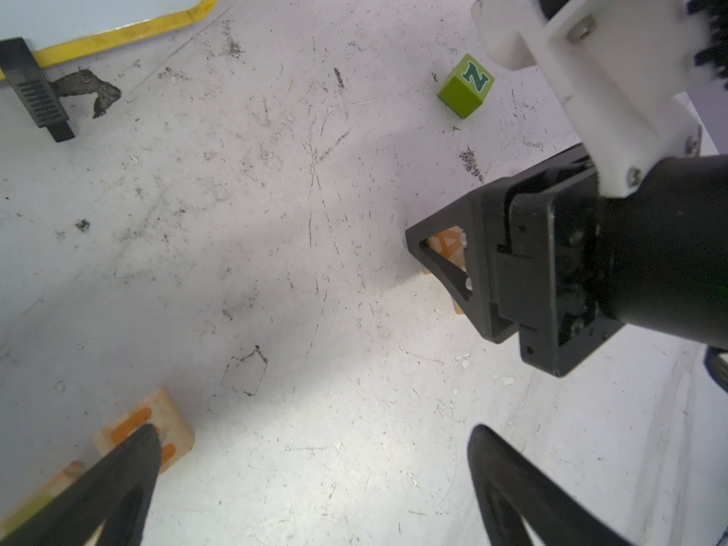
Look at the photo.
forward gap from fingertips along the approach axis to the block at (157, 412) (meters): 0.034
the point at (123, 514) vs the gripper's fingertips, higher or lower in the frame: lower
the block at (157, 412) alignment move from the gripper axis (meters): 0.073 left, 0.028 down
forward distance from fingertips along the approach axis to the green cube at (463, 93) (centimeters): 19.9
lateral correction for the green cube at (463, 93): right
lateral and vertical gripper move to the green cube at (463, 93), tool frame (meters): 0.109 right, 0.094 up
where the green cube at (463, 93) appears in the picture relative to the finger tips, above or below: above
